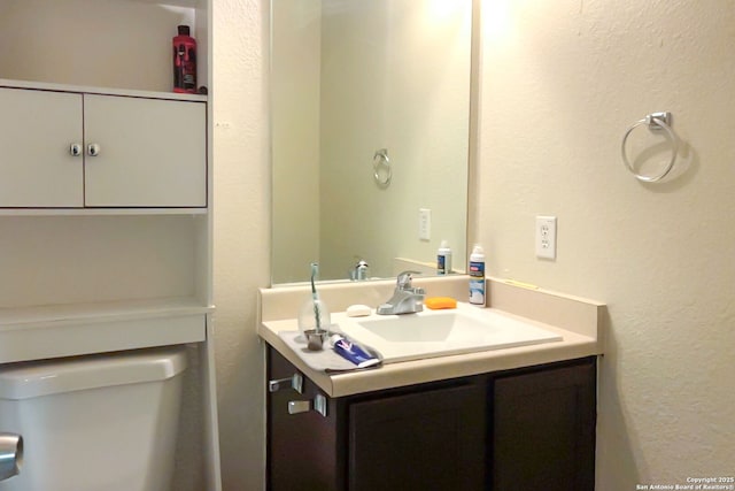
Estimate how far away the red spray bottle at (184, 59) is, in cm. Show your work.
Edge pixels: (184, 25), (184, 92)
True span across the view ≈ 16.4 cm
Span in the image = 92 − 25 = 67 px
Focal length ≈ 560 px
Distance from the camera = focal length × true span ÷ span in the image = 560 × 16.4 ÷ 67 = 137.1 cm
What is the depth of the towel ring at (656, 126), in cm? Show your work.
Edge pixels: (652, 113), (652, 183)
True span across the view ≈ 15.2 cm
Span in the image = 183 − 113 = 70 px
Distance from the camera = focal length × true span ÷ span in the image = 560 × 15.2 ÷ 70 = 121.6 cm
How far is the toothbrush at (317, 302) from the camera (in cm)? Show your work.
Edge pixels: (313, 262), (318, 333)
True span across the view ≈ 16.8 cm
Span in the image = √((318 − 313)² + (333 − 262)²) = 71 px
Distance from the camera = focal length × true span ÷ span in the image = 560 × 16.8 ÷ 71 = 132.5 cm
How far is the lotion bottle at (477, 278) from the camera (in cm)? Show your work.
Edge pixels: (476, 244), (477, 305)
True span across the view ≈ 18.7 cm
Span in the image = √((477 − 476)² + (305 − 244)²) = 61 px
Distance from the camera = focal length × true span ÷ span in the image = 560 × 18.7 ÷ 61 = 171.7 cm
